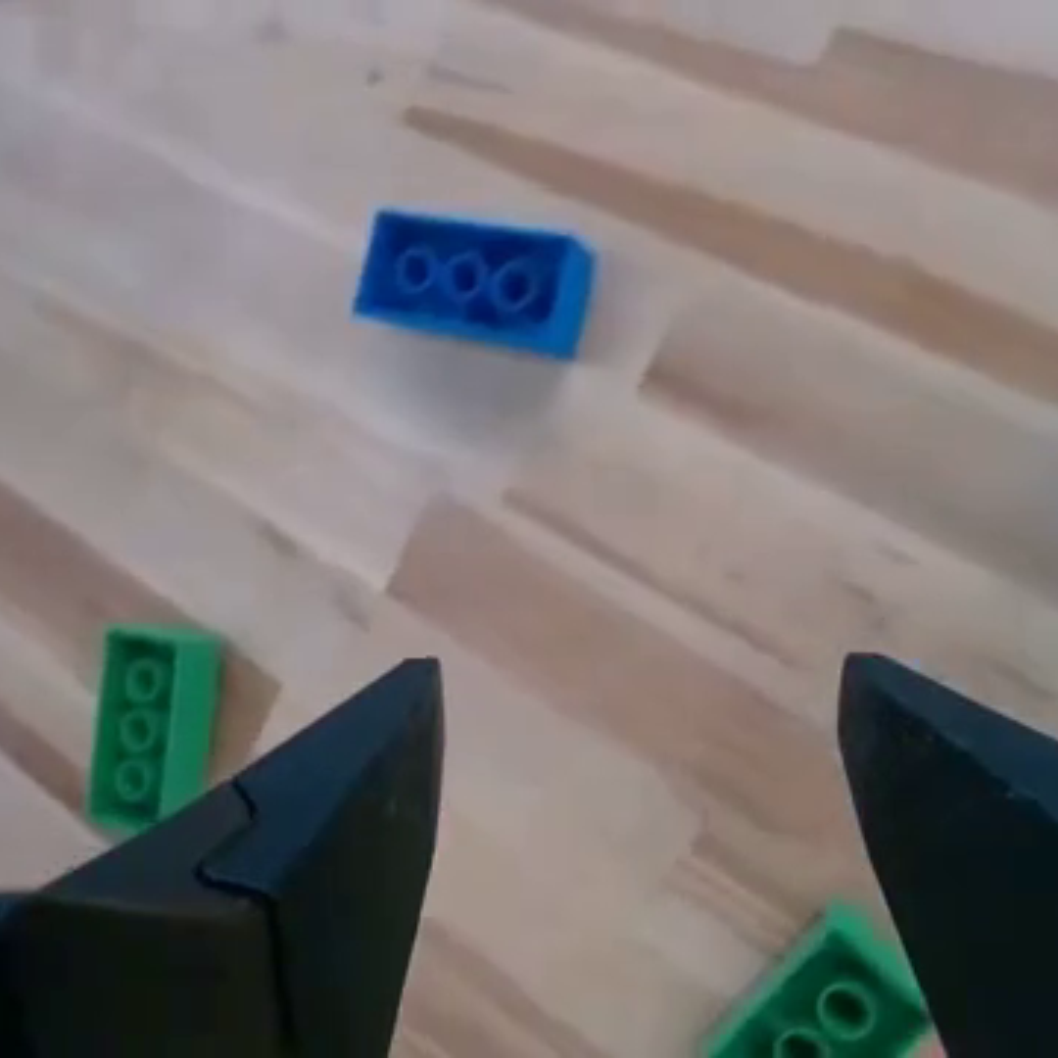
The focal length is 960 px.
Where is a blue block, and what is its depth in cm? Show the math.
Pixel: (474, 280)
Edges: (369, 257), (585, 301)
Apparent size = sqrt((585 - 369)^2 + (301 - 257)^2) = 220 px
Actual size ≈ 6.7 cm
Distance from the camera = focal length * actual size / apparent size = 960 * 6.7 / 220 = 29.2 cm
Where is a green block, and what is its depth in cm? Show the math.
Pixel: (148, 777)
Edges: (98, 725), (209, 738)
Apparent size = sqrt((209 - 98)^2 + (738 - 725)^2) = 112 px
Actual size ≈ 3.7 cm
Distance from the camera = focal length * actual size / apparent size = 960 * 3.7 / 112 = 31.7 cm
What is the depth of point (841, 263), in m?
0.257
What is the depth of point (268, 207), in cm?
32.0
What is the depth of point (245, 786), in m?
0.074
